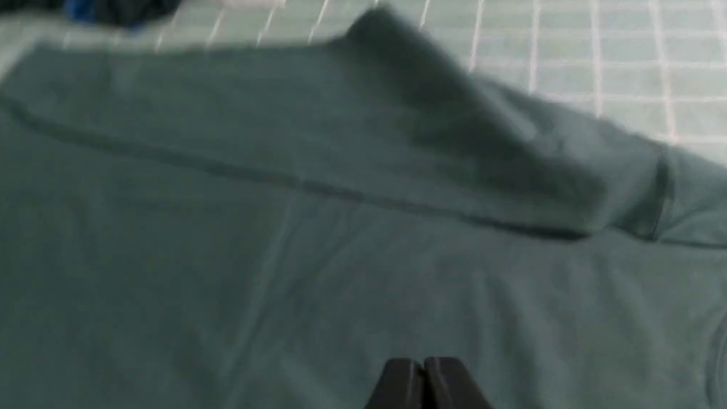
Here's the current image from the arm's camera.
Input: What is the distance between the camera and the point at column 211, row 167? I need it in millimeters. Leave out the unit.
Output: 501
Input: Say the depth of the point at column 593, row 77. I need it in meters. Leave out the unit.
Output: 0.509
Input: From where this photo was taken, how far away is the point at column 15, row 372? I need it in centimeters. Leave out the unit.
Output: 40.4
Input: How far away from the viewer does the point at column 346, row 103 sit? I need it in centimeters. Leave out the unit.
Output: 53.0
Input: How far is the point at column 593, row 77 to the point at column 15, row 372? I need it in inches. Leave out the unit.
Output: 17.8
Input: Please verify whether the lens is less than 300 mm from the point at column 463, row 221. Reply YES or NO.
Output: NO
